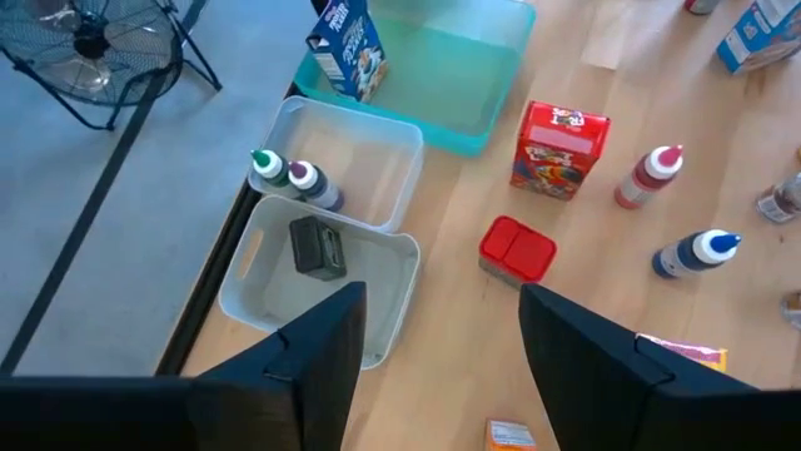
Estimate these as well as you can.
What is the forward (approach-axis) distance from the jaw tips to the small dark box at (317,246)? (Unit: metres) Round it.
0.29 metres
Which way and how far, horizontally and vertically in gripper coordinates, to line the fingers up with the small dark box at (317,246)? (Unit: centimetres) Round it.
10 centimetres left and 10 centimetres down
